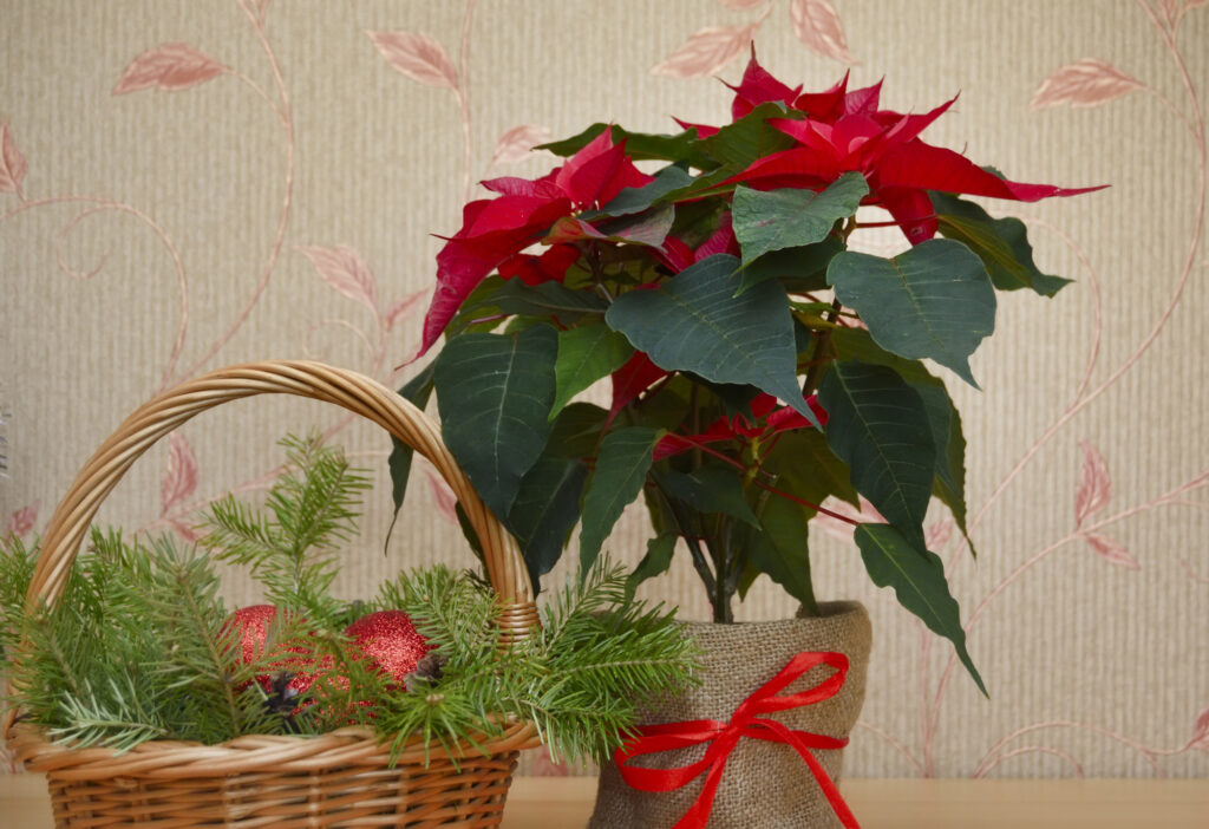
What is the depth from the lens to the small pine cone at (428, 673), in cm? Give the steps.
Edges: (441, 652), (408, 691)
Actual span across the view ~ 2.8 cm
Apparent span = sqrt((441 - 408)**2 + (691 - 652)**2) = 51 px
Focal length ~ 980 px
Distance = focal length * actual span / apparent span = 980 * 2.8 / 51 = 53.8 cm
